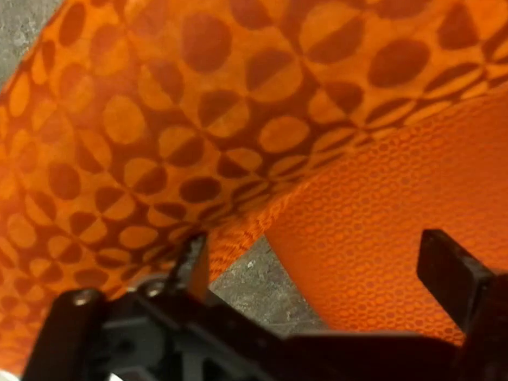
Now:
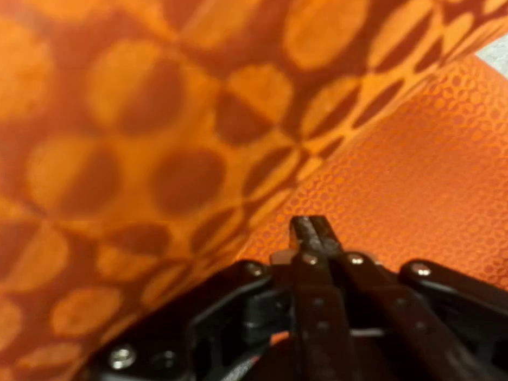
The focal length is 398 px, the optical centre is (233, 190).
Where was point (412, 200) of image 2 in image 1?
[504, 187]
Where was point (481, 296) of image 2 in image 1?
on the gripper
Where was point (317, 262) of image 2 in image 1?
on the gripper
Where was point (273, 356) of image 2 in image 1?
on the gripper
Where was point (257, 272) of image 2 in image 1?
on the gripper
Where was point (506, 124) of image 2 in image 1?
out of view
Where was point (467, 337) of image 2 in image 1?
on the gripper
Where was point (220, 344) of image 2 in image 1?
on the gripper
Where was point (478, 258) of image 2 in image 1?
out of view
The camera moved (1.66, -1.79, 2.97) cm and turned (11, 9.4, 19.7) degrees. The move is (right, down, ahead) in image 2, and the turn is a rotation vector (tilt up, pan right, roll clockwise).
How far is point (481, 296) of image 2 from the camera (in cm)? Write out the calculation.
Match in image 1: it moves with the camera, so can't triangulate
Depth ≈ 10.7 cm
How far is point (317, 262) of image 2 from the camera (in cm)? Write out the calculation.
Match in image 1: it moves with the camera, so can't triangulate
Depth ≈ 12.6 cm
